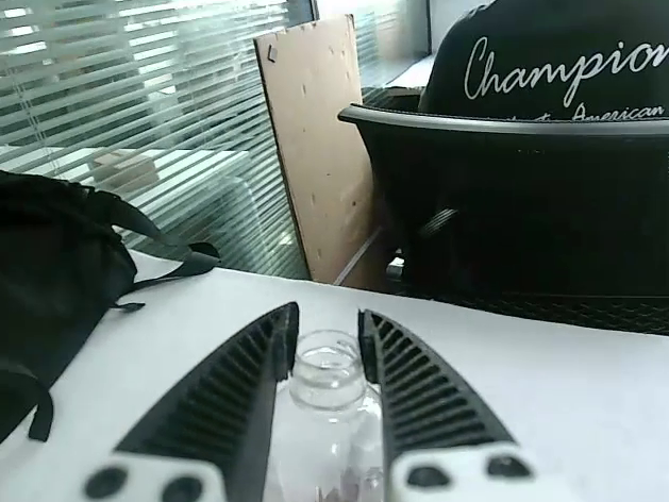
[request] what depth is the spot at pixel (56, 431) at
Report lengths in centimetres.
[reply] 47.3 centimetres
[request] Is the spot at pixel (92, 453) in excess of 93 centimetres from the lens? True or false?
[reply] false
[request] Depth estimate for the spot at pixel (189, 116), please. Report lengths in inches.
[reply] 36.5 inches
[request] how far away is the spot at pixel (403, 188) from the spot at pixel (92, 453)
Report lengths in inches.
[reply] 18.2 inches
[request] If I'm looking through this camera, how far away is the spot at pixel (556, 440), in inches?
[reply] 15.6 inches
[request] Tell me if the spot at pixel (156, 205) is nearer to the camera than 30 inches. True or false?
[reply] false
